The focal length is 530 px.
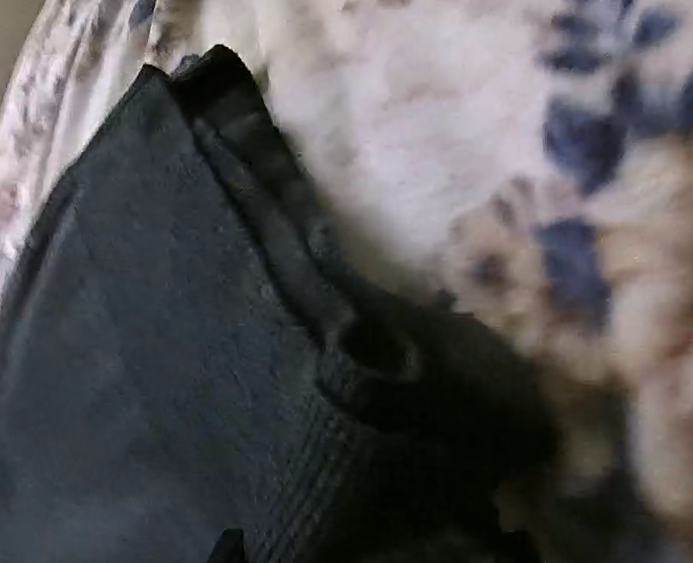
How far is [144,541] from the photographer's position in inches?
5.67

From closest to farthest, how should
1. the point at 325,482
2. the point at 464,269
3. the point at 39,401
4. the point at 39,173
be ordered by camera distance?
the point at 325,482, the point at 464,269, the point at 39,401, the point at 39,173

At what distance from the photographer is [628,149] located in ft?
0.371

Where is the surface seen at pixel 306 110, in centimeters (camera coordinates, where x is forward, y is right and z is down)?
(19.4, -1.6, -6.6)

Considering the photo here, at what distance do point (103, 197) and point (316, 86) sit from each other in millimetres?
94

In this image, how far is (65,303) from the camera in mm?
201

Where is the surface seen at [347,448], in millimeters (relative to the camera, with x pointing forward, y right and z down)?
(85, 0, 28)

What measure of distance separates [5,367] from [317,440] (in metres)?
0.241

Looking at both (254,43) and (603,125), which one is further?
(254,43)

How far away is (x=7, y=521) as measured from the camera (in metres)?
0.224

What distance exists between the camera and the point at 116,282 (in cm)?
17.6

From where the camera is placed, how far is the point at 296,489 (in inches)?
3.58

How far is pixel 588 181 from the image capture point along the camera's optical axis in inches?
4.66

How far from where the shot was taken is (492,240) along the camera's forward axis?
0.132m

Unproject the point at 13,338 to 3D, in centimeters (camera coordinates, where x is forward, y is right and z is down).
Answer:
(23.8, -17.7, 2.0)

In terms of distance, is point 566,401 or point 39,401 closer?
point 566,401

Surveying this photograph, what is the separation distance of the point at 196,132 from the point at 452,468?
13.5 centimetres

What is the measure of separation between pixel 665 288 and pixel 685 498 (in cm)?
4.6

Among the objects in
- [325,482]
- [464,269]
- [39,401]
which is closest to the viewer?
[325,482]

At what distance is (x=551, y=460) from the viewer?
10.7 cm

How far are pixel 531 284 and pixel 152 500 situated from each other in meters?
0.128

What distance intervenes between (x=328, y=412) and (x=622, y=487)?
68mm

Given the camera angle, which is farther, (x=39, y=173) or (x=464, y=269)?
(x=39, y=173)
